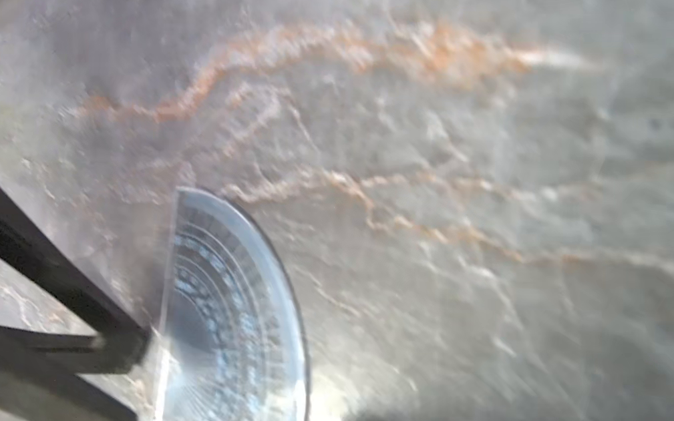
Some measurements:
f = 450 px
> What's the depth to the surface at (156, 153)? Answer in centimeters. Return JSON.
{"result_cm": 15.0}
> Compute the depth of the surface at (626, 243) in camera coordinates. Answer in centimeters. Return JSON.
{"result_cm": 8.7}
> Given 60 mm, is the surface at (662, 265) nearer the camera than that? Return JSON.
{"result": false}
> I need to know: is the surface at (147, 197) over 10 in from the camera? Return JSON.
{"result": false}
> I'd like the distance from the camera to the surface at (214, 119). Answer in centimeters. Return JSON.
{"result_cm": 13.7}
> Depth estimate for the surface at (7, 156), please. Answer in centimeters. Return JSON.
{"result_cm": 21.4}
